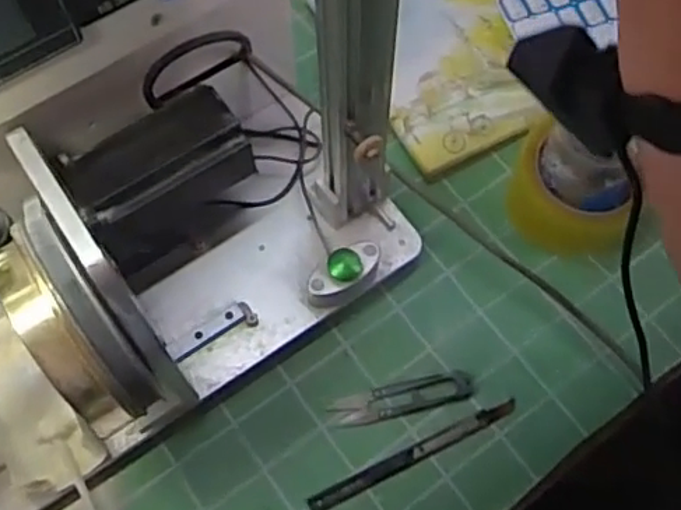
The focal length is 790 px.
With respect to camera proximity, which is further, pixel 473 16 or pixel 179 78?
pixel 473 16

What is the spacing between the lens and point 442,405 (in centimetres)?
54.4

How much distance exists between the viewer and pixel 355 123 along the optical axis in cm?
46.3

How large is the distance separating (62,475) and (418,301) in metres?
0.269

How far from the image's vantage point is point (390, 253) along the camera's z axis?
572 millimetres

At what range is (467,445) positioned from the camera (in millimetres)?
536

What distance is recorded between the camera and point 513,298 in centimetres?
57.1

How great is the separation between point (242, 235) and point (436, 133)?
174 mm

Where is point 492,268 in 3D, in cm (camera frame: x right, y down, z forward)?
(11.2, 1.0, 57.7)

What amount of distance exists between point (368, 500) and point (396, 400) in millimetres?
70

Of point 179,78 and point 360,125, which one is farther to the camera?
point 179,78

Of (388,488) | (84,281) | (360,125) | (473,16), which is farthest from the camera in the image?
(473,16)

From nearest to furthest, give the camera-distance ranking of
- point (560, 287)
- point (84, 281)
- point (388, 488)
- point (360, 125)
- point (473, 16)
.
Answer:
1. point (84, 281)
2. point (360, 125)
3. point (388, 488)
4. point (560, 287)
5. point (473, 16)

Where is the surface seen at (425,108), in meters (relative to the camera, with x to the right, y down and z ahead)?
(0.068, -0.118, 0.628)

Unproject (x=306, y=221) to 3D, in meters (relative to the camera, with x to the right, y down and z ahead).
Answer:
(-0.025, -0.025, 0.587)

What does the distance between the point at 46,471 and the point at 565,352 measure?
35.8 centimetres

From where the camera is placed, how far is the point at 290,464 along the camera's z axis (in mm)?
533

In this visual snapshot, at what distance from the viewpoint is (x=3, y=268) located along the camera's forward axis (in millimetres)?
390

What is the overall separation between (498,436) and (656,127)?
0.286 metres

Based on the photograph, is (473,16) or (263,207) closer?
(263,207)

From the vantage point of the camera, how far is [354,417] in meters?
0.546

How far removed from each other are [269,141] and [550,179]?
0.717ft

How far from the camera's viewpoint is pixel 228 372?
541 mm
